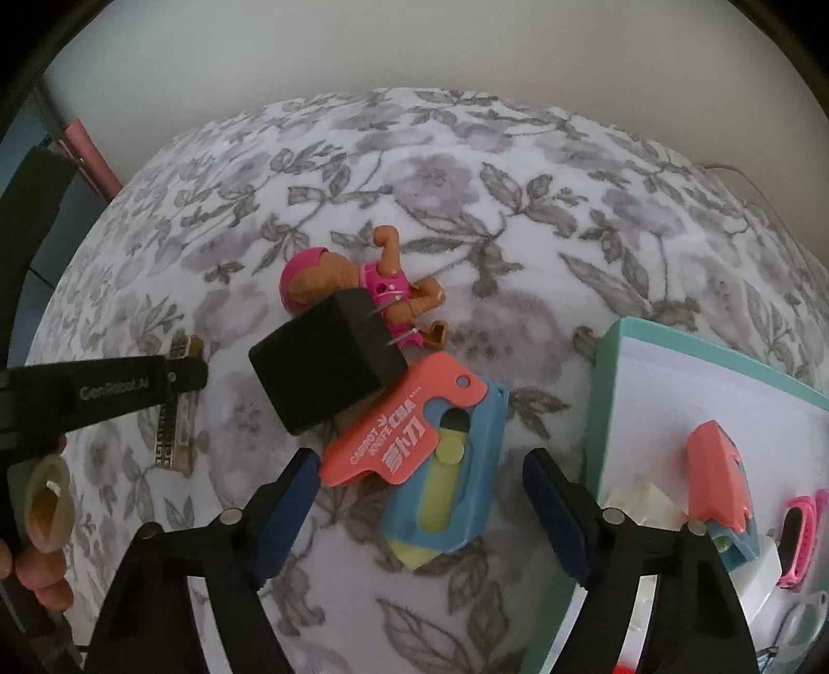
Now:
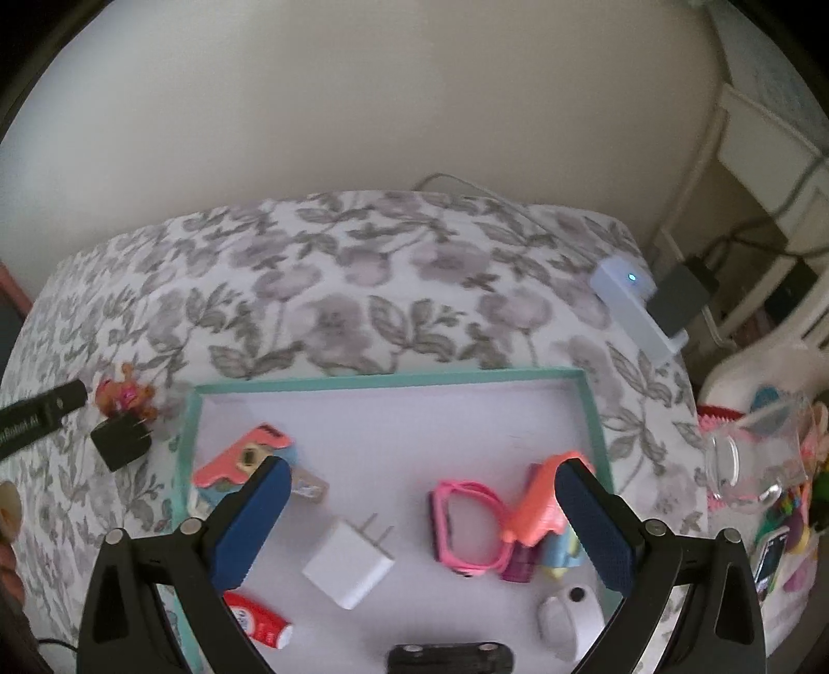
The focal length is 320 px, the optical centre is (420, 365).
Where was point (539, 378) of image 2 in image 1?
out of view
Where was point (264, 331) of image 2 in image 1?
[647, 267]
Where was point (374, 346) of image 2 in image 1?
[752, 336]
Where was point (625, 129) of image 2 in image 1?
out of view
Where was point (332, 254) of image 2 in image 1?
[683, 207]
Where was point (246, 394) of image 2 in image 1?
[678, 355]
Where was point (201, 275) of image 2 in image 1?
[494, 152]
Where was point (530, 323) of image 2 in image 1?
[817, 358]
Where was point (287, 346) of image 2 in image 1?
[682, 300]
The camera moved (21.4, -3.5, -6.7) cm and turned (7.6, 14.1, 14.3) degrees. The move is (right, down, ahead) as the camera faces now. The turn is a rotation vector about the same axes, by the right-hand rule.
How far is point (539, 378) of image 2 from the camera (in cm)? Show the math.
Same point in image 1: out of view, so can't triangulate
Depth by eye: about 21.2 cm
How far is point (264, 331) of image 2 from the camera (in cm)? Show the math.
Same point in image 1: (647, 267)
Lens distortion: too large to triangulate
Depth by eye: about 25.2 cm
